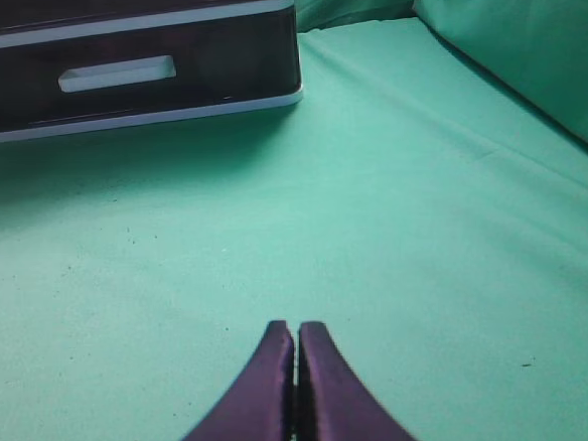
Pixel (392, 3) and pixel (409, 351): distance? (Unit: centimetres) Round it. 50 centimetres
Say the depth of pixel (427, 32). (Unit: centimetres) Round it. 55 centimetres
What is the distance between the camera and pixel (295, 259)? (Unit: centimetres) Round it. 30 centimetres
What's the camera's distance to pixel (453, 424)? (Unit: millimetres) 210 millimetres
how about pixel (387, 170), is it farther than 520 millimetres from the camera no
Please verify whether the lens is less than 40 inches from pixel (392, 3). yes
